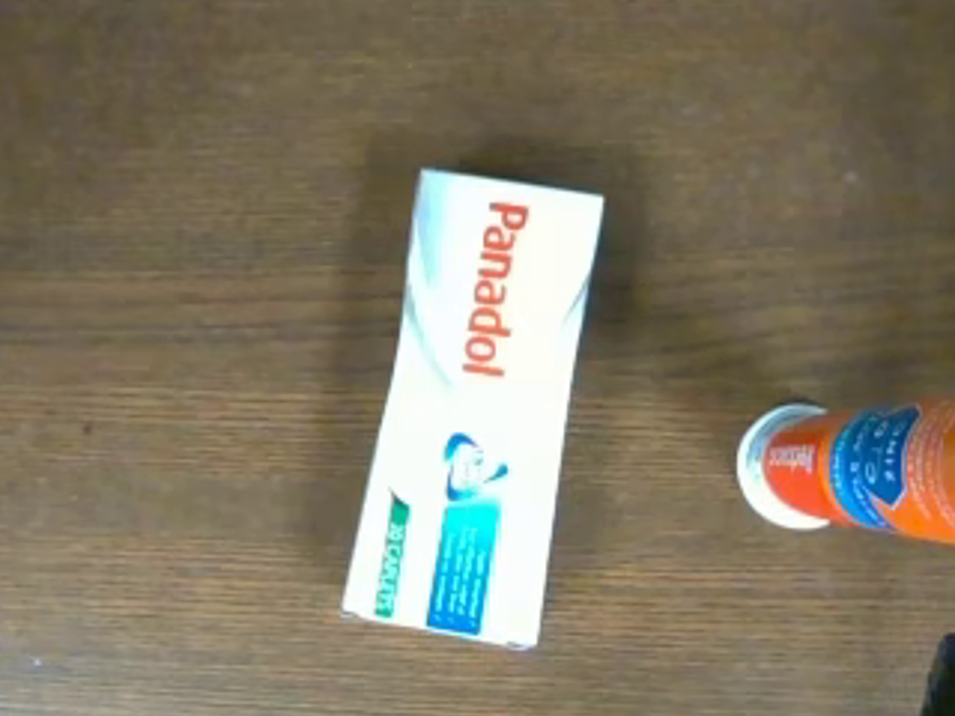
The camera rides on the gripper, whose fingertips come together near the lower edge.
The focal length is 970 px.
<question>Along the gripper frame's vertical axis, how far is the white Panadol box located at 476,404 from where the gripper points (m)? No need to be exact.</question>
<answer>down: 0.05</answer>
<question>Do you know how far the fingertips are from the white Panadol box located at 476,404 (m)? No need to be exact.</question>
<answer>0.16</answer>
